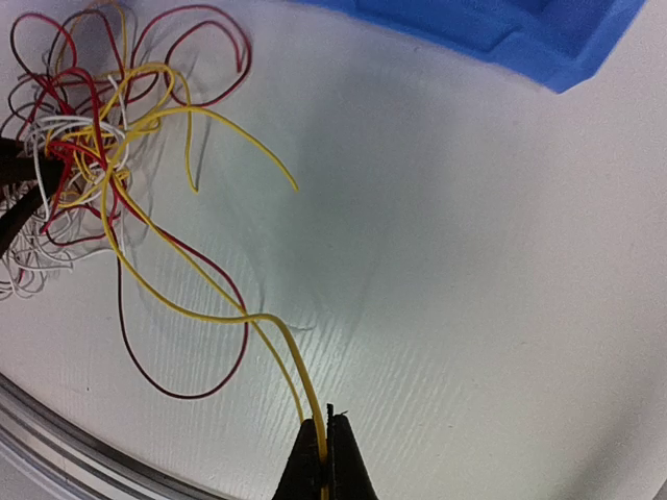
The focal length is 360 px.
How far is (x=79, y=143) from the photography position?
167mm

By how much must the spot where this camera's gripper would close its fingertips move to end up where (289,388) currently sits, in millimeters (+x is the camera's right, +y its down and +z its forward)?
(-20, 25, 97)

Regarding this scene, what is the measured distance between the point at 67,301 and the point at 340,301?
7.21 inches

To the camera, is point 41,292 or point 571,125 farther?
point 41,292

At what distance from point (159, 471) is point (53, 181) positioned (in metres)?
0.21

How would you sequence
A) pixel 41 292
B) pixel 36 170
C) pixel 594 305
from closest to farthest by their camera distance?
pixel 36 170, pixel 594 305, pixel 41 292

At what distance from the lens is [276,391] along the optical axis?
0.19m

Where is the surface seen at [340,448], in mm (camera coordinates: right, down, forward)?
(3, 45, 73)

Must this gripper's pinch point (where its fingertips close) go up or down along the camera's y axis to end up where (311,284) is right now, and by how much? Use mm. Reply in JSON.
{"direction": "up", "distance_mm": 35}

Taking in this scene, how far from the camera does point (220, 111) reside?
176mm

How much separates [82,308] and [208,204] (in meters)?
0.12

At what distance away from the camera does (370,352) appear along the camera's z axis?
184 mm

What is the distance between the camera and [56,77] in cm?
18.1

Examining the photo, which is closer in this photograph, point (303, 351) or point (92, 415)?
point (303, 351)

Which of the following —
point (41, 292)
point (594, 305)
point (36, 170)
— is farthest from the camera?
point (41, 292)

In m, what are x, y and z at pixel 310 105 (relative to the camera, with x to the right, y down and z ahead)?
(-0.008, -0.074, 0.172)

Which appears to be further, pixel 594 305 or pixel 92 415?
pixel 92 415

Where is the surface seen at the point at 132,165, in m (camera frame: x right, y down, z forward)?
(-0.112, -0.050, 0.183)

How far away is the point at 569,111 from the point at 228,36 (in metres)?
0.20

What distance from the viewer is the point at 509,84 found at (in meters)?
0.16

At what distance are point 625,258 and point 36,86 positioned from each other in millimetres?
413

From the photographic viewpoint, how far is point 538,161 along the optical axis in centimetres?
16.5

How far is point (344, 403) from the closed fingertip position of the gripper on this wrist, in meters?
0.10

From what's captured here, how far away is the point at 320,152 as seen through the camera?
0.17 m

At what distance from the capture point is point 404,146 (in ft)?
0.56

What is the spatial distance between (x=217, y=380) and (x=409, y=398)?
11.0 cm

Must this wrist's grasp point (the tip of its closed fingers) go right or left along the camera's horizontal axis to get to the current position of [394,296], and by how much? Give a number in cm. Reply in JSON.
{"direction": "right", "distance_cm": 3.5}
